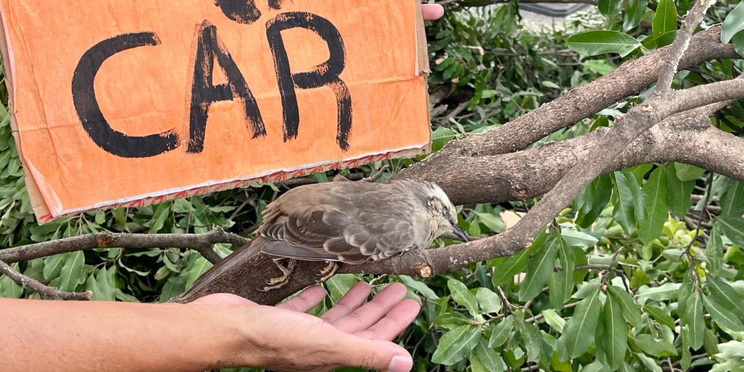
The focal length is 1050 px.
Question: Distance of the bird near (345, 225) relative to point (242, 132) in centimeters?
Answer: roughly 12.4 centimeters

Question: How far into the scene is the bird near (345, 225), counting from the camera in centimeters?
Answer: roughly 87.4 centimeters

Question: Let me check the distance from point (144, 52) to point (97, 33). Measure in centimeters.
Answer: roughly 4.0 centimeters

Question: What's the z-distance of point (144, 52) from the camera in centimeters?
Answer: roughly 87.3 centimeters

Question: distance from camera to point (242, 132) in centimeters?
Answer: roughly 90.6 centimeters

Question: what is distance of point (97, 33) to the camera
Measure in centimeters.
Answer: roughly 86.3 centimeters

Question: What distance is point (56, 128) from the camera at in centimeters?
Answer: roughly 85.1 centimeters

